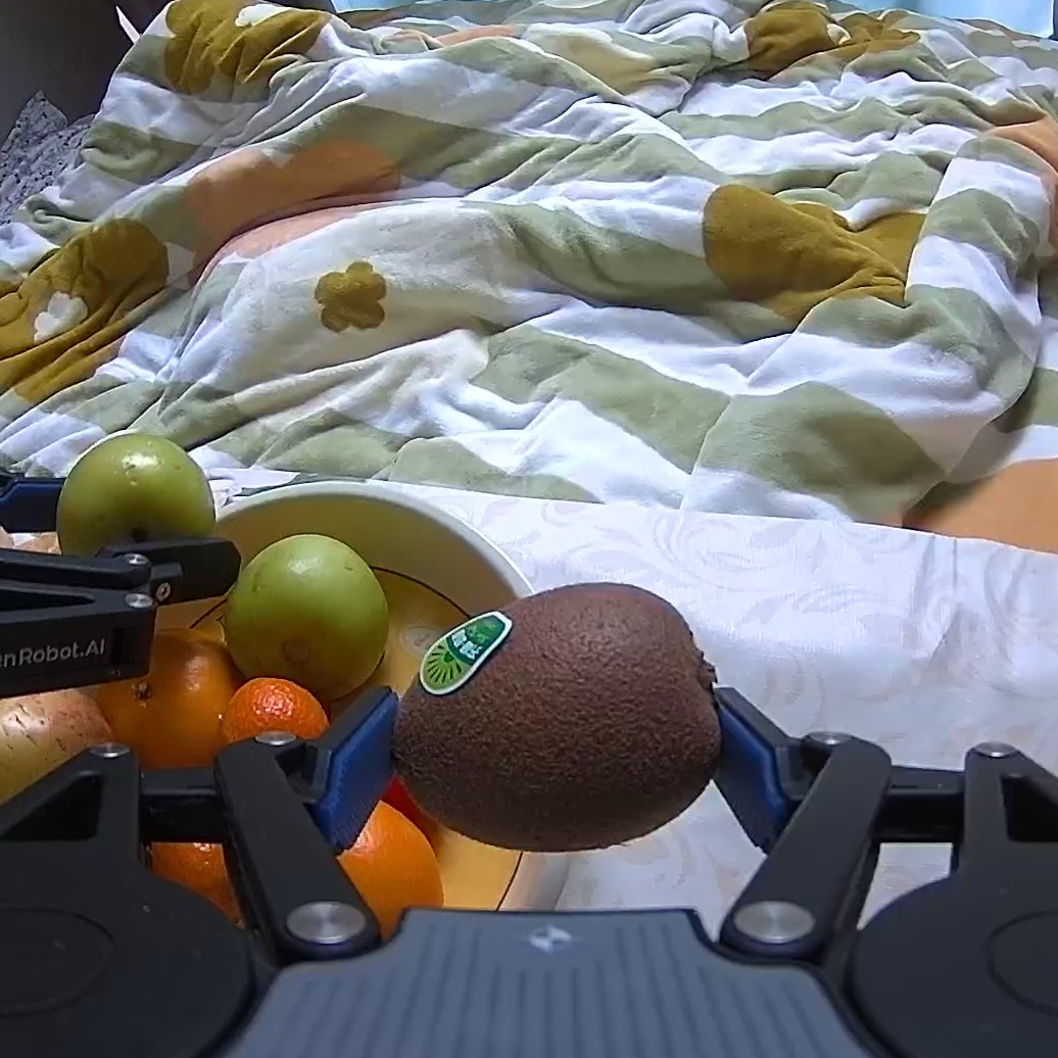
How wide must the gripper open to fit around the brown kiwi?
A. 1.5 cm
B. 3.5 cm
C. 5.3 cm
D. 2.3 cm
-> C
Of the two, the pale patterned cloth and the brown kiwi, which is closest to the camera?
A. the pale patterned cloth
B. the brown kiwi
-> B
Work out how far the mandarin is from the camera's viewpoint.
A. 29.3 cm
B. 19.3 cm
C. 44.4 cm
D. 67.2 cm
-> B
How far back from the lens is the pale apple?
A. 8.9 cm
B. 15.6 cm
-> B
